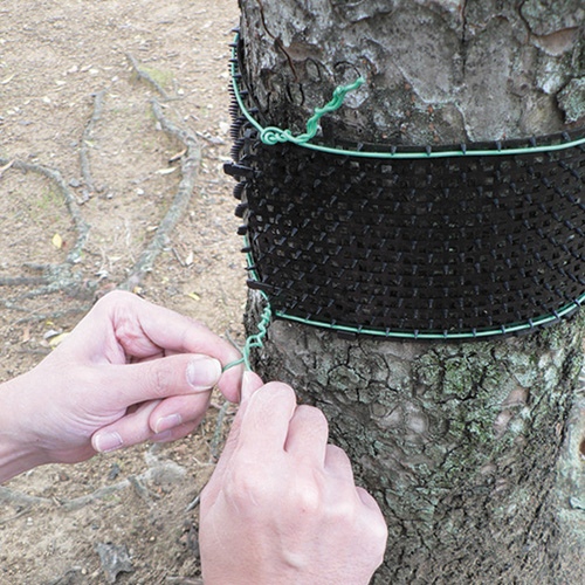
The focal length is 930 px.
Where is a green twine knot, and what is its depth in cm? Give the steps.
Pixel: (311, 122)
Opposite edges: (269, 144), (364, 81)
Size in pixels = √((364 - 269)² + (144 - 81)²) = 114 px
True size ≈ 6.0 cm
Distance = focal length × true size / size in pixels = 930 × 6.0 / 114 = 48.9 cm
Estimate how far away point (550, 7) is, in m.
0.453
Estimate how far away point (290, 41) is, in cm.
48.9
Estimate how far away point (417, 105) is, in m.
0.481
